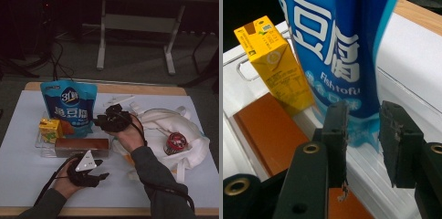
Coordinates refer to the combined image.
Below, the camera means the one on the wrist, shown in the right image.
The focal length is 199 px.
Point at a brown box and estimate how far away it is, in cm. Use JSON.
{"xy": [271, 132], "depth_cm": 19.9}
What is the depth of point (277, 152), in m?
0.19
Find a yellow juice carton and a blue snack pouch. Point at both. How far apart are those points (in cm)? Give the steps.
Yellow juice carton: at (274, 64), depth ≈ 20.2 cm
Blue snack pouch: at (343, 55), depth ≈ 11.8 cm
Gap across the image ≈ 7.2 cm
Depth gap = 20.2 - 11.8 = 8.4 cm
Distance = √(gap across the image² + depth gap²) = √(7.2² + 8.4²) = 11.1 cm
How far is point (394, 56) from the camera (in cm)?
32.5
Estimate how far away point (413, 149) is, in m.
0.07
